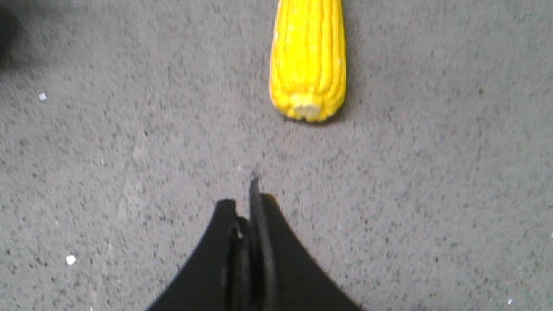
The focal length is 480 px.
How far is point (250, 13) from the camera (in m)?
0.41
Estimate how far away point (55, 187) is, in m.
0.31
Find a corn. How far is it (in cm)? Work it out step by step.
Pixel: (309, 63)
Opposite edges: (274, 31), (344, 31)
Size in the image = 344 - 274 = 70 px
Actual size ≈ 4.9 cm
Depth = focal length · actual size / size in the image = 480 · 4.9 / 70 = 33.6 cm
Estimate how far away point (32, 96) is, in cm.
36.4
